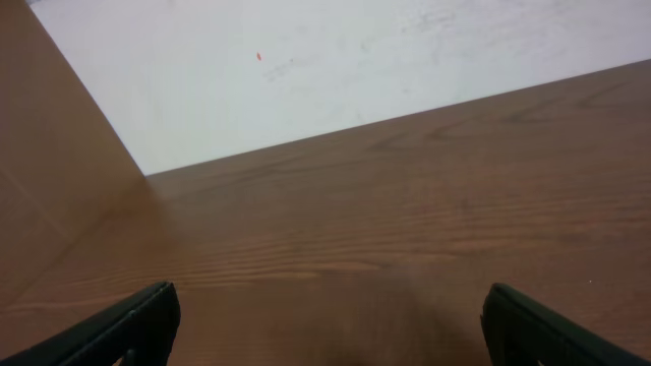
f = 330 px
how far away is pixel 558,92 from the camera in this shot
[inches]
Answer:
Roughly 20.2 in from the viewpoint.
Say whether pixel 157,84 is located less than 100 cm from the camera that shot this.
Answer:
yes
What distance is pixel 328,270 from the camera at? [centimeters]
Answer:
33.9 cm or so.
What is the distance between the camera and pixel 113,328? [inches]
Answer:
Estimated at 2.7 in.
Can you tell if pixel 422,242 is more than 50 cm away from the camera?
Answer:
no
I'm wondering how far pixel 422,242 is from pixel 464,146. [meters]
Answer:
I get 0.193 m.
